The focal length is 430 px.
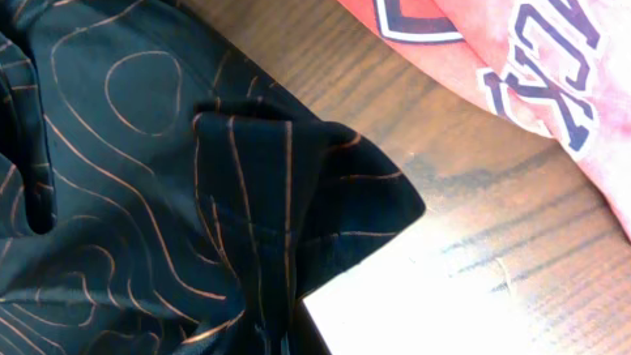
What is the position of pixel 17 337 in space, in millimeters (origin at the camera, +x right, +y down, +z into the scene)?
(-164, 88, 216)

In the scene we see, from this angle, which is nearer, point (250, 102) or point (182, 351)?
point (250, 102)

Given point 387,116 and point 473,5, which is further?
point 387,116

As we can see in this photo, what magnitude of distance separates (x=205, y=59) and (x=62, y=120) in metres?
0.076

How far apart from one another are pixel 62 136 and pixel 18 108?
0.026m

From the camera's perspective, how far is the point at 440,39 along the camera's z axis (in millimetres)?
189

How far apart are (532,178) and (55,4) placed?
0.238 metres

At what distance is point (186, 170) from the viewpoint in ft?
0.652

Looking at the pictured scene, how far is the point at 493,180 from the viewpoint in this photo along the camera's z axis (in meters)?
0.213

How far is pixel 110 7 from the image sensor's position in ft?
0.602

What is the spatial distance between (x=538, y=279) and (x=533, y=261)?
1.0 cm

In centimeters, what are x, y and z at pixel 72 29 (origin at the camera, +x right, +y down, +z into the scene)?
(-11.2, -6.9, 18.5)

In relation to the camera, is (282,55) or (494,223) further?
(494,223)

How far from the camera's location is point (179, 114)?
194mm

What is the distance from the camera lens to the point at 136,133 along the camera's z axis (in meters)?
0.195

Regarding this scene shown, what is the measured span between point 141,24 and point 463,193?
172 millimetres

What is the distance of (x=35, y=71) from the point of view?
0.187 metres

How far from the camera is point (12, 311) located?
211 millimetres

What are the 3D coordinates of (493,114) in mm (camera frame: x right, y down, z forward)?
(82, -30, 206)

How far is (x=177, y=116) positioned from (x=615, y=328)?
24.5 centimetres

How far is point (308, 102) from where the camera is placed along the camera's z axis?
20.2 cm
